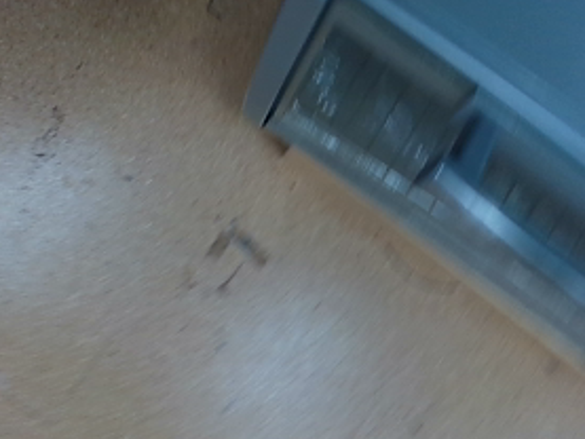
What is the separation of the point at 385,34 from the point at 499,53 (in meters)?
0.051

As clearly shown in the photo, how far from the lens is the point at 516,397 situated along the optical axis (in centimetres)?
54.4

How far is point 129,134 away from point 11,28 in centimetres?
11.7

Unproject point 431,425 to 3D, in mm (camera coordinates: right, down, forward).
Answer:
(114, 169, 532)

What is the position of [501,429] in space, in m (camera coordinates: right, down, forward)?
(0.174, 0.175, 0.541)

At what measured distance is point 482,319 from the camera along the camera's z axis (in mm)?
542

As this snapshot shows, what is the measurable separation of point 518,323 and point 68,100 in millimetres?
407

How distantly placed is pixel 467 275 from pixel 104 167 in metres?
0.287

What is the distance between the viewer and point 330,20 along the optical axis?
0.987 feet

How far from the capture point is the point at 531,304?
466 millimetres

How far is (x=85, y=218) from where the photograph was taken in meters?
0.498

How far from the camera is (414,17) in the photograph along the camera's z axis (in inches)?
11.23

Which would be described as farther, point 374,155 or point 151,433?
point 151,433

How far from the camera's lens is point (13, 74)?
0.494 m

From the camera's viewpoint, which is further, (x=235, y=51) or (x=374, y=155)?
(x=235, y=51)

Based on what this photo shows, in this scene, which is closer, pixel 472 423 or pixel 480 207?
pixel 480 207

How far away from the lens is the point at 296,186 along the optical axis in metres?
0.523

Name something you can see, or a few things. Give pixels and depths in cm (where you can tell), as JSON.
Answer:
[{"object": "wooden tabletop", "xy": [134, 290], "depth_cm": 50.2}, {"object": "oven", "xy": [429, 131]}]
